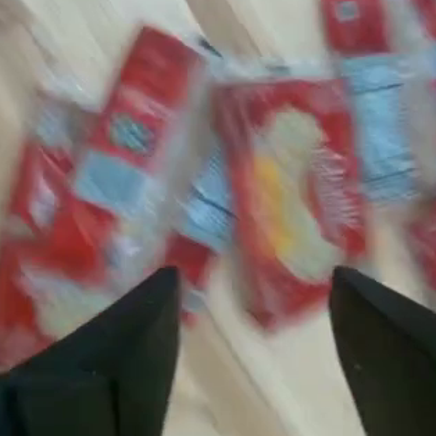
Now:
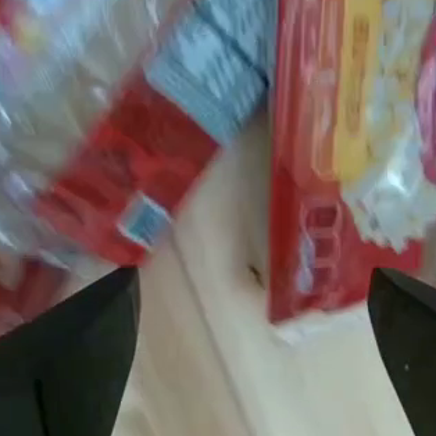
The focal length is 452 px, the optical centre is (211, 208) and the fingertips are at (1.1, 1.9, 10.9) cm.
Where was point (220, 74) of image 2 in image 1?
[211, 220]
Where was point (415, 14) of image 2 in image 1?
[298, 169]
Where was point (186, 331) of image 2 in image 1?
[220, 351]
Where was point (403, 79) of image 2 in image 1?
[301, 199]
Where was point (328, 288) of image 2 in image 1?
[286, 312]
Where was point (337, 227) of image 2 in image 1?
[283, 281]
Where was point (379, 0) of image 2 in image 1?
[278, 168]
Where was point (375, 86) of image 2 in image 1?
[286, 209]
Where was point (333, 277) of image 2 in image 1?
[289, 305]
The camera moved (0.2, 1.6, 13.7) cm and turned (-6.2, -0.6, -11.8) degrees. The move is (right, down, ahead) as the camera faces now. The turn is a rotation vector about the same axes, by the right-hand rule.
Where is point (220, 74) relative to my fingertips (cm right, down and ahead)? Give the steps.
In image 1: (211, 220)
Lens distortion: small
Corrected for the turn = (211, 220) rotated by (6.2, 0.6, 11.8) degrees = (218, 172)
Disparity in y = 172 − 74 = 98 px
Pixels from centre = 172 − 208 = -36 px
Depth = (focal length × move down − pixels from centre × move ahead) / disparity = (452 × 1.6 − (-36) × 13.7) / 98 = (723.2 − (-493.2)) / 98 = 1216.4 / 98 = 12.4 cm
Right of the camera = (x − centre x) × depth / focal length = (220 − 211) × 12.4 / 452 = 0.2 cm
Down from the camera = (y − centre y) × depth / focal length = (74 − 208) × 12.4 / 452 = -3.7 cm
From the fingertips = (right, down, depth) − fingertips = (0.2, -3.7, 12.4) − (1.1, 1.9, 10.9) = (-0.9, -5.6, 1.5) cm
Between the fingers? no
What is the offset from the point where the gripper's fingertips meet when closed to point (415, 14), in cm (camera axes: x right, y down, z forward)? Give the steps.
In image 1: (298, 169)
Lens distortion: small
Corrected for the turn = (298, 169) rotated by (6.2, 0.6, 11.8) degrees = (315, 139)
Disparity in y = 139 − 14 = 125 px
Pixels from centre = 139 − 208 = -69 px
Depth = (focal length × move down − pixels from centre × move ahead) / disparity = (452 × 1.6 − (-69) × 13.7) / 125 = (723.2 − (-945.3)) / 125 = 1668.5 / 125 = 13.3 cm
Right of the camera = (x − centre x) × depth / focal length = (415 − 211) × 13.3 / 452 = 6.0 cm
Down from the camera = (y − centre y) × depth / focal length = (14 − 208) × 13.3 / 452 = -5.7 cm
From the fingertips = (right, down, depth) − fingertips = (6.0, -5.7, 13.3) − (1.1, 1.9, 10.9) = (4.9, -7.6, 2.4) cm
Between the fingers? no
